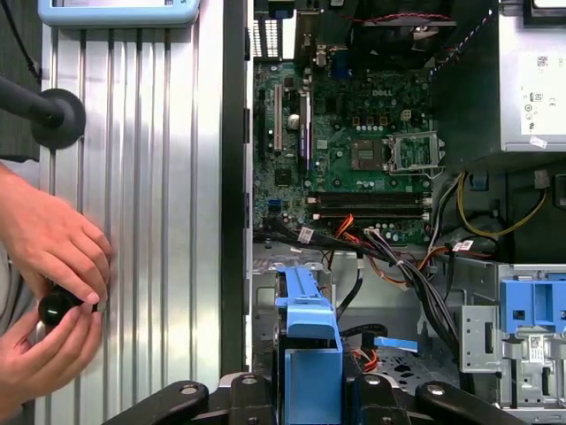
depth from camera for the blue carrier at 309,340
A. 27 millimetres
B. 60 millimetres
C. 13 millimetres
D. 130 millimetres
D.
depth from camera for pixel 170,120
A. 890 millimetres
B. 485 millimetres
B.
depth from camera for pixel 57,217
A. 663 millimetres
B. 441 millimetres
B.
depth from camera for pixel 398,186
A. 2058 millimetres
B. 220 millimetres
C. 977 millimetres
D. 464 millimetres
D.
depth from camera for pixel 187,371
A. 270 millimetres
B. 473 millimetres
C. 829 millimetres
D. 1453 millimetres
B.
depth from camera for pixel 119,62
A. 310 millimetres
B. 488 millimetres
B.
